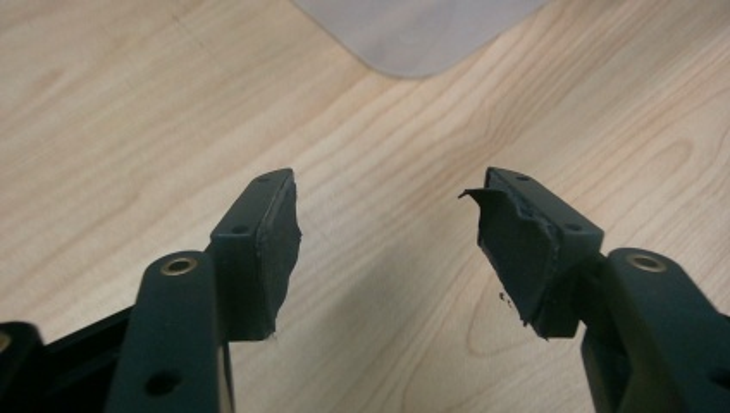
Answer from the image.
Give the depth of the spot at (x=50, y=307) relative to the camera. A rough figure will do.
Answer:
The depth at the spot at (x=50, y=307) is 5 in.
The box at (x=412, y=33) is how far from the camera? A rough figure will do.
Answer:
The box at (x=412, y=33) has a depth from the camera of 7 in.
In terms of distance from the camera, by what margin does the spot at (x=448, y=86) exceed the spot at (x=653, y=264)? A rough figure will do.
Answer:
From the viewpoint, the spot at (x=448, y=86) is farther than the spot at (x=653, y=264) by approximately 4 in.
Distance from camera: which is greater, the spot at (x=164, y=18) or the spot at (x=620, y=258)?
Answer:
Checking the spot at (x=164, y=18) against the spot at (x=620, y=258), the farther from the camera turns out to be the spot at (x=164, y=18).
Give me the range from the camera to the spot at (x=503, y=114). A rough figure will do.
Answer:
From where the picture was taken, the spot at (x=503, y=114) is about 7 in away.
Tell me the distance between the camera and the spot at (x=434, y=245). A rough figure will do.
Answer:
The spot at (x=434, y=245) has a depth from the camera of 6 in.
What's the 3D distance the spot at (x=503, y=114) to the spot at (x=50, y=307)? A rough figure will do.
Answer:
Taking depth into account, the spot at (x=503, y=114) and the spot at (x=50, y=307) are 8 in apart.
